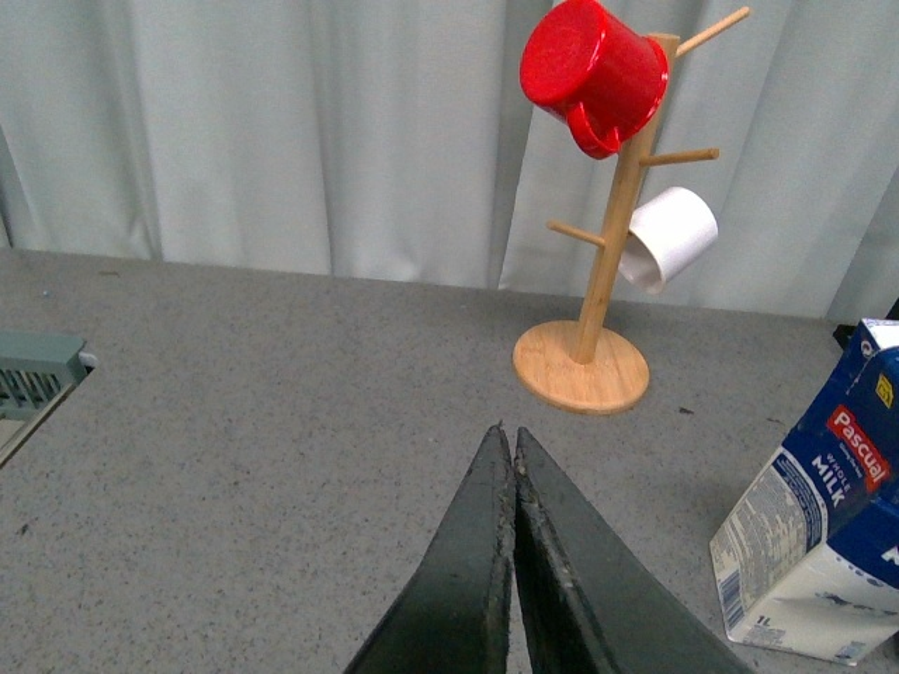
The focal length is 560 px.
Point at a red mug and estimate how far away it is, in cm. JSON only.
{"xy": [590, 72], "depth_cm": 32.7}
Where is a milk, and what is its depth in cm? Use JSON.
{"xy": [822, 521], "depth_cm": 28.5}
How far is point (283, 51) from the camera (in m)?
0.52
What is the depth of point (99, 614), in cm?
32.7
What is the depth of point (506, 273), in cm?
63.5
